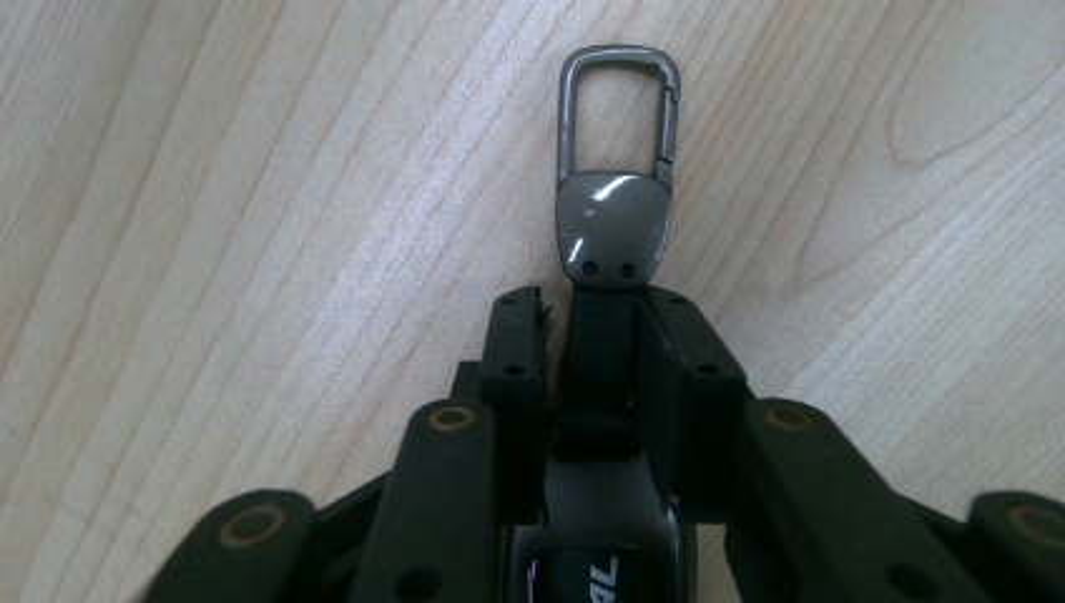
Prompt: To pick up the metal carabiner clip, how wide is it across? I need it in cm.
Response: Approximately 2 cm

